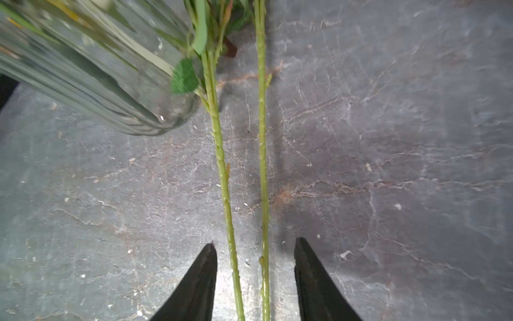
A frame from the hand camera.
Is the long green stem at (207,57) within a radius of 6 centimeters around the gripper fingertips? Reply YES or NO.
NO.

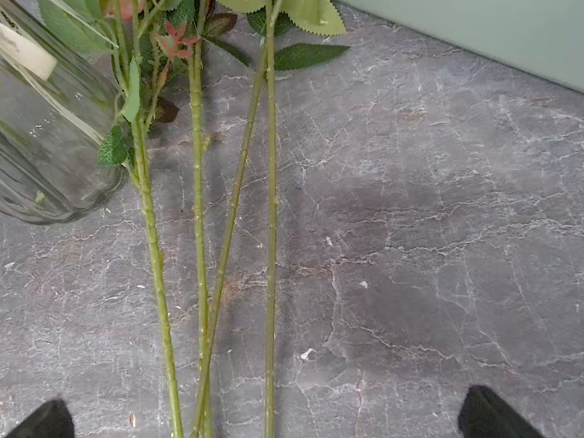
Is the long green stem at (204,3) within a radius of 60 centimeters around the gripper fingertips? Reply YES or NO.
YES.

